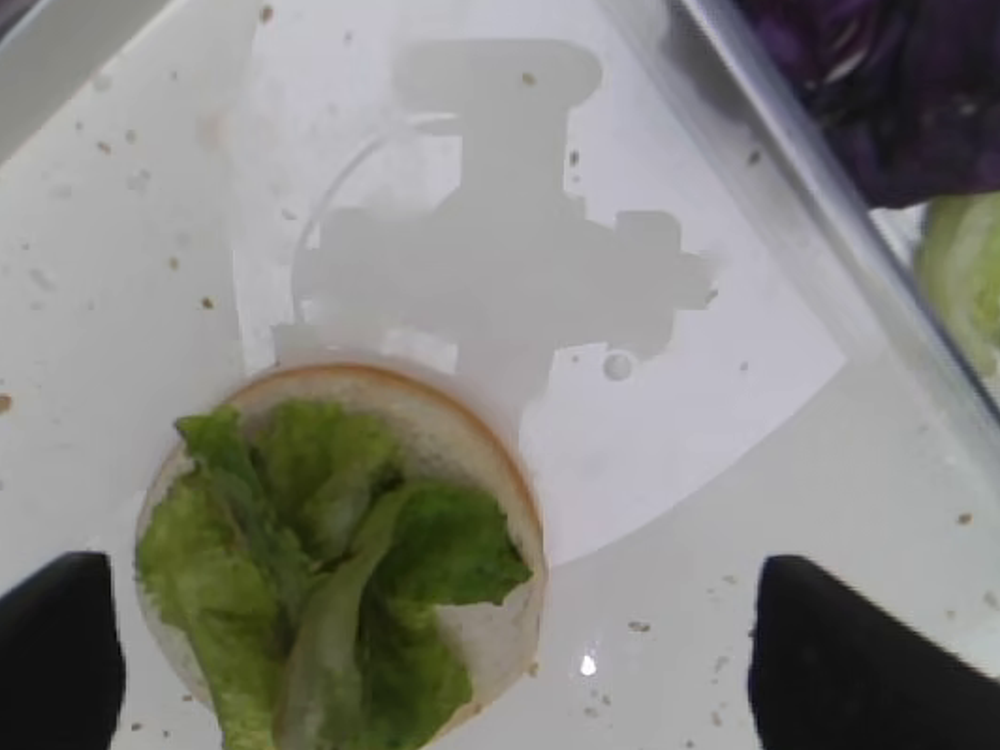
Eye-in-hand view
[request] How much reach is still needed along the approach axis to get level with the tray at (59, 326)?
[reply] Close to 99mm.
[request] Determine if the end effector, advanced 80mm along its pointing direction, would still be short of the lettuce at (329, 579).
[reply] No.
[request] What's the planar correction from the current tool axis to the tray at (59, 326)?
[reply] Slide 85mm left and 7mm up.
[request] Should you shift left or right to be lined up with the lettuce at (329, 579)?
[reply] left
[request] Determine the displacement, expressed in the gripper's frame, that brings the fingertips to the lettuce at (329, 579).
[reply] You'd move 20mm left, 25mm down and 48mm forward.
